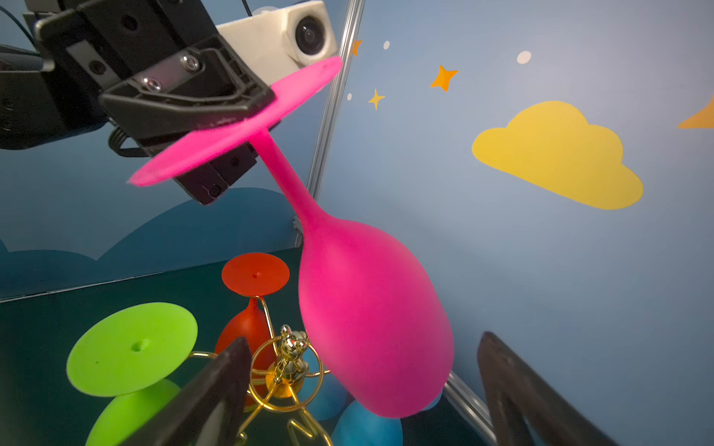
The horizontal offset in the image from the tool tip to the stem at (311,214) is 0.02 m left.
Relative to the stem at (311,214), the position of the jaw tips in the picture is lower.
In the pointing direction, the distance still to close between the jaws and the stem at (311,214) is 0.04 m.
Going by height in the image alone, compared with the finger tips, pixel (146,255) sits higher.
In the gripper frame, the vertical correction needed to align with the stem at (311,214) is 0.03 m up.
